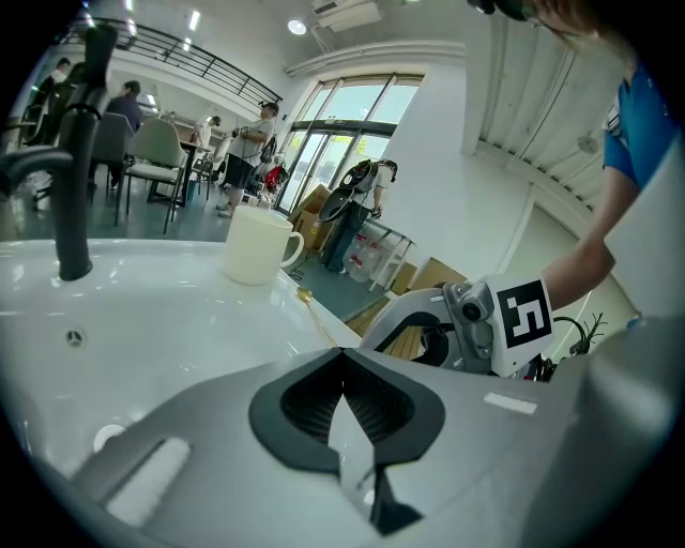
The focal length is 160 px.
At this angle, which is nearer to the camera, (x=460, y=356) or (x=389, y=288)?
(x=460, y=356)

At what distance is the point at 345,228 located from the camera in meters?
1.762

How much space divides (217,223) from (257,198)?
2.489m

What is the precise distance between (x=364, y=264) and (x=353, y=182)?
0.982 metres

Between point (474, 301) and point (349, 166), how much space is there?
360.5cm

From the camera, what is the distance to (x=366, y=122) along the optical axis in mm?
2620

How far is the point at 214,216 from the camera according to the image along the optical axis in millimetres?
1695

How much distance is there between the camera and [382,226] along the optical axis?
6.396 ft

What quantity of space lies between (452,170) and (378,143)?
1591 mm

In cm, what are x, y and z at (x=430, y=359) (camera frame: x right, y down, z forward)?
(8.9, 8.9, 13.3)

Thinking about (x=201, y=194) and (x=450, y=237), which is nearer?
(x=450, y=237)

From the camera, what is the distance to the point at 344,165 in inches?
119.96

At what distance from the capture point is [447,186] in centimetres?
186.8

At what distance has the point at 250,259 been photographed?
197 millimetres

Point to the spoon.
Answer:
(316, 316)

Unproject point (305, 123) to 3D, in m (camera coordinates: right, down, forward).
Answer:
(-0.953, -4.034, 3.494)

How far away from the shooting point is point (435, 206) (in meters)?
1.993

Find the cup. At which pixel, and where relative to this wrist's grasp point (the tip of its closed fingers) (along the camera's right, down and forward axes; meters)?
(257, 245), offset (-0.113, -0.083, 0.080)

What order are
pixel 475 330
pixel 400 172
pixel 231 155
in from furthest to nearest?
pixel 400 172, pixel 231 155, pixel 475 330
